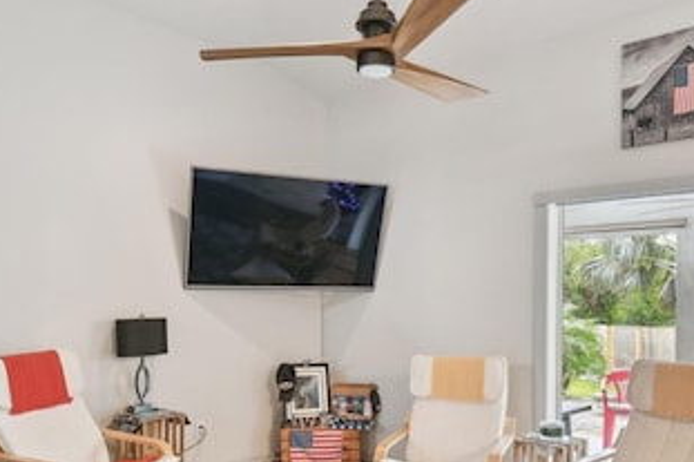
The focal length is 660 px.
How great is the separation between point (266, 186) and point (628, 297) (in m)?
2.74

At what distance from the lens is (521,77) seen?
4.77m

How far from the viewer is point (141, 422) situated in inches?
166

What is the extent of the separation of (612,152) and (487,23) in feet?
3.99

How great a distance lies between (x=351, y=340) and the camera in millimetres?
5662

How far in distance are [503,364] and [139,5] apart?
3422 mm

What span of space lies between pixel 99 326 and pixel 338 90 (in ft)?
9.32

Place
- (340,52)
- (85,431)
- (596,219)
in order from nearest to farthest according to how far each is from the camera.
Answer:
1. (340,52)
2. (85,431)
3. (596,219)

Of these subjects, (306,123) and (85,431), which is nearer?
(85,431)

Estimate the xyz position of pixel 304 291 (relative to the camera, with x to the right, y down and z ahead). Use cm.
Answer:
(-36, 54, 578)

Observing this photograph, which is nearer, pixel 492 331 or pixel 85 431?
pixel 85 431

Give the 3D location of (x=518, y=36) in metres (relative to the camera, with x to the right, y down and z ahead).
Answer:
(1.20, -1.32, 4.69)

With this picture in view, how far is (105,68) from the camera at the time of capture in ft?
15.3

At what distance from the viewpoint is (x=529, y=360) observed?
14.8 ft

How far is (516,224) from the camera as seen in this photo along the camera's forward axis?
185 inches

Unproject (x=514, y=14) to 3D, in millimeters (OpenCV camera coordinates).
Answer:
(1110, -1399, 4474)

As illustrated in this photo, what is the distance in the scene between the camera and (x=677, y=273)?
14.0 feet

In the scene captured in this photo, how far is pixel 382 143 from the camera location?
5632 mm

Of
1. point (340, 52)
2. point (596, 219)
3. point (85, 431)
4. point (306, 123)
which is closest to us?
point (340, 52)

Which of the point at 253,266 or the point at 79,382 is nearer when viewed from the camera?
the point at 79,382

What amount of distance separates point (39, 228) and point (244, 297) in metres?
1.65

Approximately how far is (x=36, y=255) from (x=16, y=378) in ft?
2.73

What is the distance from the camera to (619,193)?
13.7 feet
